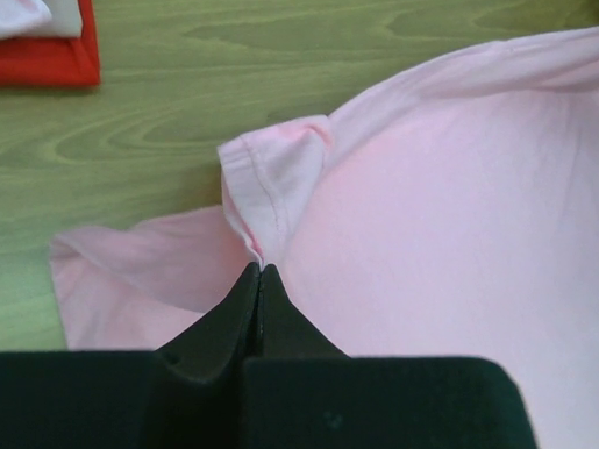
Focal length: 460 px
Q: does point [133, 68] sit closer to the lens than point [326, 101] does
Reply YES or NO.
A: YES
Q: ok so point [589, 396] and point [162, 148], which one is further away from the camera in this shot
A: point [589, 396]
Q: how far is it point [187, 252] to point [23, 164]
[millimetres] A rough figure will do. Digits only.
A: 118
